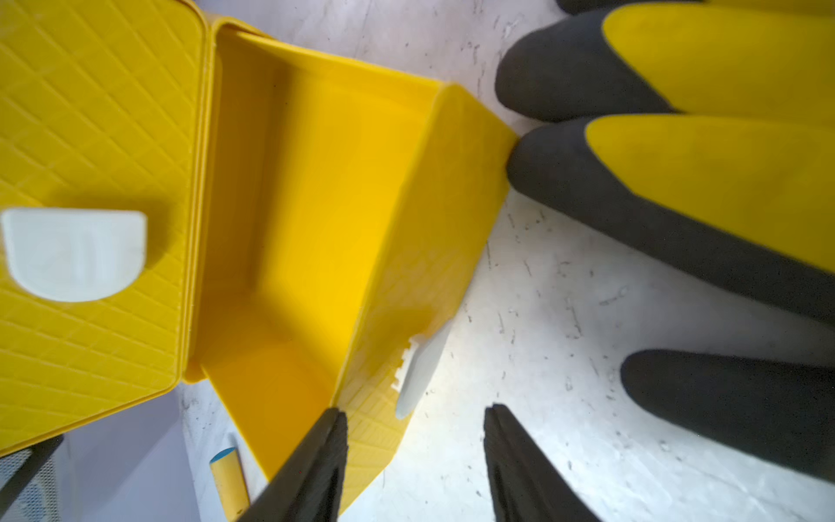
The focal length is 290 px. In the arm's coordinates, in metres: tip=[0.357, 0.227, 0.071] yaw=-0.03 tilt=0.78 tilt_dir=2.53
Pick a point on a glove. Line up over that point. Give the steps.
Glove: at (722, 180)
Going straight down, the gripper lands at: (488, 364)
Gap right in the picture ≈ 0.068 m
Gap up in the picture ≈ 0.068 m
Picture right, in the arm's axes = (cos(yaw), sin(yaw)) = (cos(-0.03), sin(-0.03)) = (1.000, -0.030)
Picture up, in the arm's axes = (-sin(yaw), cos(yaw)) = (0.030, 1.000)
Move = gap right × picture right + gap up × picture up = 0.068 × (1.000, -0.030) + 0.068 × (0.030, 1.000) = (0.070, 0.066) m
Goal = tip + move = (0.357, 0.227) + (0.070, 0.066) = (0.427, 0.293) m
Length of the move = √(0.070² + 0.066²) = 0.096 m
Lined up before moving (within 0.02 m)? 0.096 ≥ 0.02, so no
